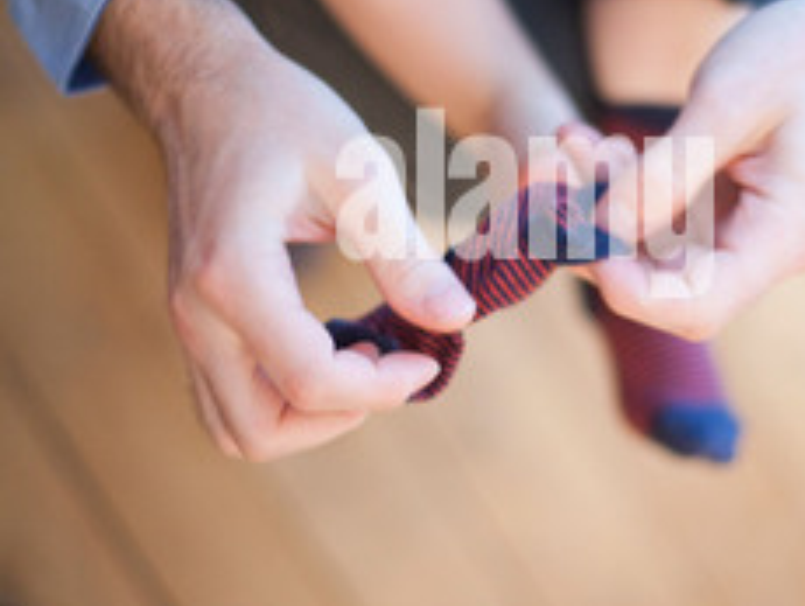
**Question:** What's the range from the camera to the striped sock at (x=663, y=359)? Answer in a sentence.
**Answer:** It's 0.879 meters away.

